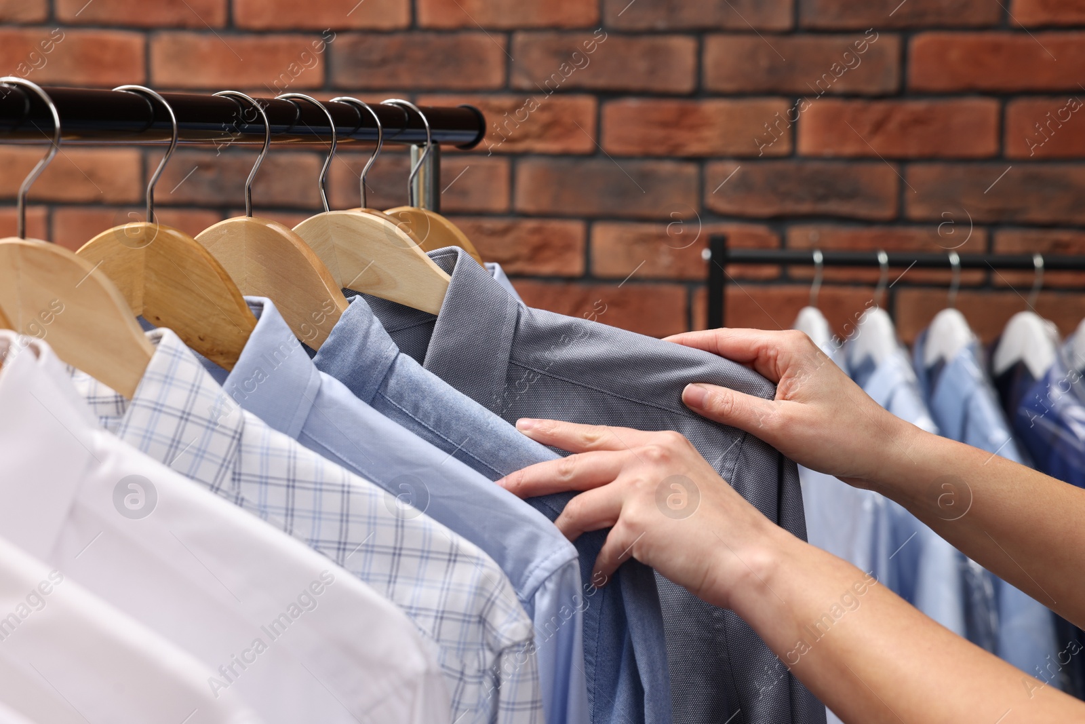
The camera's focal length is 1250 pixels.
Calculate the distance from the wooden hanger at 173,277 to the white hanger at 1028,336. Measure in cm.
109.8 centimeters.
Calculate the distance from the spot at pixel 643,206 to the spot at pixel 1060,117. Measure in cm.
67.2 centimeters.
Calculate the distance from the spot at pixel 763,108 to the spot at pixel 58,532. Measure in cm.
143.4 centimeters.
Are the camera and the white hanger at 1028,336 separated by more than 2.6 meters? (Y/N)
N.
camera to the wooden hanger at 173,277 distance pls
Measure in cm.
102.4 centimeters.
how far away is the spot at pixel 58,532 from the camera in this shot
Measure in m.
0.897 meters.
